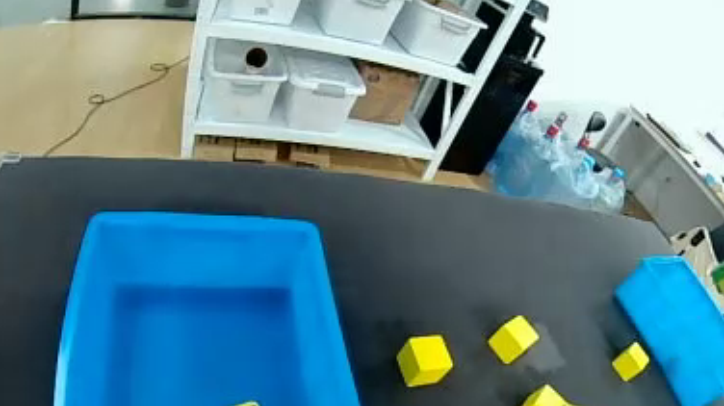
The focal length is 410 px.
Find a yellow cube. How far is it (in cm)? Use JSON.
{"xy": [424, 360], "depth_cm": 30.6}
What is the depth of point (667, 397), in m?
0.441
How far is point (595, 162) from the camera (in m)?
1.964
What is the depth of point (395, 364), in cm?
32.6
